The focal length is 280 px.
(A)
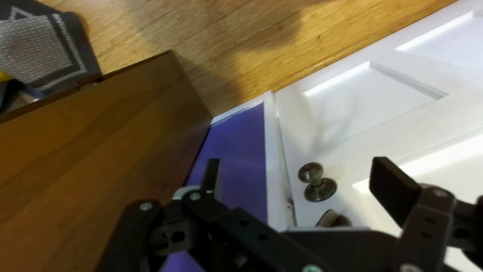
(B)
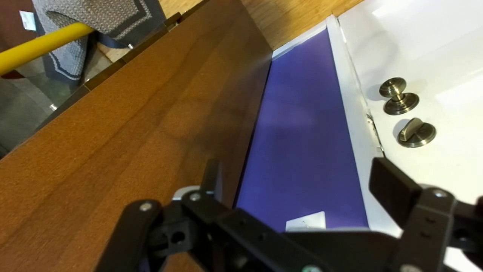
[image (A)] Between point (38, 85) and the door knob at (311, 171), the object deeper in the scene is point (38, 85).
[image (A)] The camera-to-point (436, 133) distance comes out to 557 millimeters.
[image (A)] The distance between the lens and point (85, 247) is 503 millimeters.
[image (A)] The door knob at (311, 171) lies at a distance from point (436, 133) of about 263 millimeters.
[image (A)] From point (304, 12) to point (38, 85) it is 1303 millimeters.
